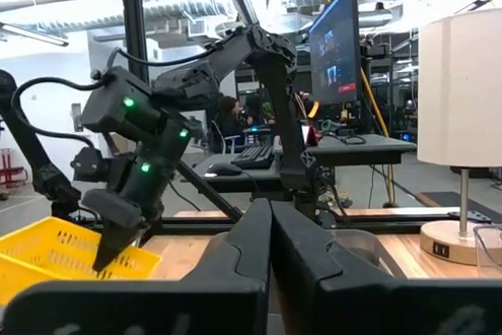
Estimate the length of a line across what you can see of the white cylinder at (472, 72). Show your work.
Physical size ≈ 23.8 cm
Edge pixels: (471, 165), (474, 11)
Size in the image = sqrt((474 - 471)^2 + (165 - 11)^2) = 154 px
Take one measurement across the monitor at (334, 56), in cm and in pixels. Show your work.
Physical size ≈ 35.8 cm
Edge pixels: (332, 0), (337, 101)
Size in the image = sqrt((337 - 332)^2 + (101 - 0)^2) = 101 px
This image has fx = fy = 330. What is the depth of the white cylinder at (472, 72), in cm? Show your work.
Distance from the camera = focal length * physical size / size in the image = 330 * 23.8 / 154 = 51.0 cm
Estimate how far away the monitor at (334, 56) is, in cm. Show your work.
Distance from the camera = focal length * physical size / size in the image = 330 * 35.8 / 101 = 117.0 cm
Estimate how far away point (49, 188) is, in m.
0.82
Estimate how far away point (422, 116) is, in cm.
59.2
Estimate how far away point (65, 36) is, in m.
5.21
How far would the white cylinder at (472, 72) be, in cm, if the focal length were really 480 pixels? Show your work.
Distance from the camera = focal length * physical size / size in the image = 480 * 23.8 / 154 = 74.2 cm
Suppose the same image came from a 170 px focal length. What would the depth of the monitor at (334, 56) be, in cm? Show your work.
Distance from the camera = focal length * physical size / size in the image = 170 * 35.8 / 101 = 60.3 cm
